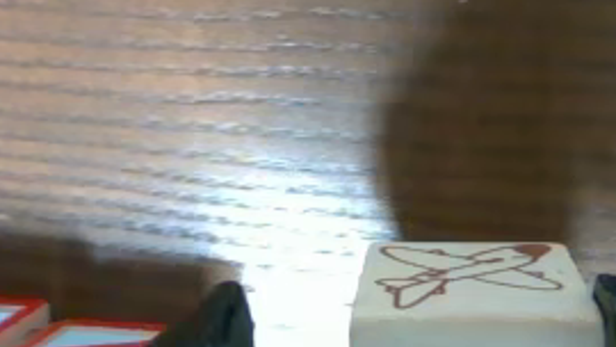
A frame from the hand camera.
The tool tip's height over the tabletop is 0.038 meters.
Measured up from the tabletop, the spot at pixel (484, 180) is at 0.000 meters.
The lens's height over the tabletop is 0.131 meters.
